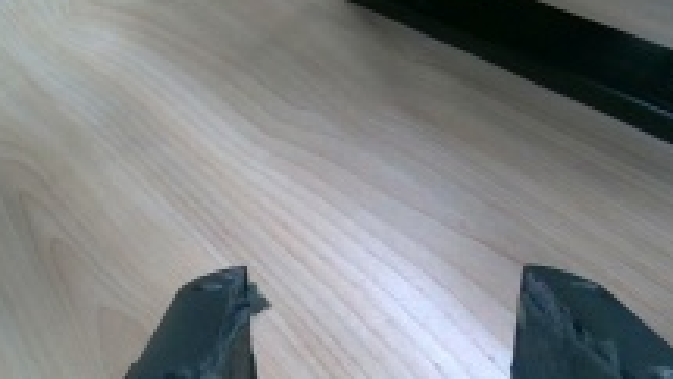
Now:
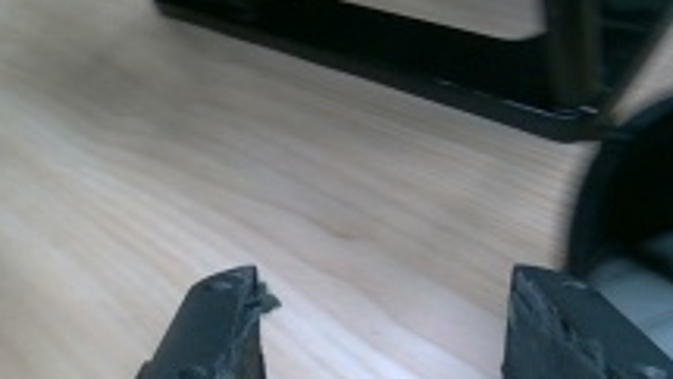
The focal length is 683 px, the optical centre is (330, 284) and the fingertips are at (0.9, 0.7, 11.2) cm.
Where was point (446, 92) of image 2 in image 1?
out of view
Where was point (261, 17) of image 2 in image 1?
[475, 20]
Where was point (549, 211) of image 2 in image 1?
out of view
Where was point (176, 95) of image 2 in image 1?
[364, 94]
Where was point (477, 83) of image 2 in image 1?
out of view
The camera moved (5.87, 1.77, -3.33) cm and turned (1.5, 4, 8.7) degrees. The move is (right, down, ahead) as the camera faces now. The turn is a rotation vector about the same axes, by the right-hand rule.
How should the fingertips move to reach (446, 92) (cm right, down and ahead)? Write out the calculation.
Same point in image 1: out of view, so can't triangulate
Depth ≈ 26.8 cm
Right of the camera = (x - centre x) · depth / focal length = (446 - 330) · 26.8 / 683 = 4.6 cm
Down from the camera = (y - centre y) · depth / focal length = (92 - 284) · 26.8 / 683 = -7.5 cm
Offset = (right, down, depth) - fingertips = (4.6, -7.5, 26.8) - (0.9, 0.7, 11.2) = (3.7, -8.2, 15.6) cm
Between the fingers? no
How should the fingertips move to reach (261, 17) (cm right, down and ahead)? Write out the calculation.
Same point in image 1: (475, 20)
Lens distortion: small
Without the rotation = (475, 20) rotated by (-1.5, -4, -8.7) degrees = (386, 28)
Shift in x = 386 - 261 = 125 px
Pixels from centre = 386 - 330 = 56 px
Depth = (focal length · move right - pixels from centre · move ahead) / shift = (683 · 5.87 - 56 · (-3.33)) / 125 = (4009.21 - (-186.48)) / 125 = 4195.69 / 125 = 33.6 cm
Right of the camera = (x - centre x) · depth / focal length = (261 - 330) · 33.6 / 683 = -3.4 cm
Down from the camera = (y - centre y) · depth / focal length = (17 - 284) · 33.6 / 683 = -13.1 cm
Offset = (right, down, depth) - fingertips = (-3.4, -13.1, 33.6) - (0.9, 0.7, 11.2) = (-4.3, -13.8, 22.4) cm
Between the fingers? no
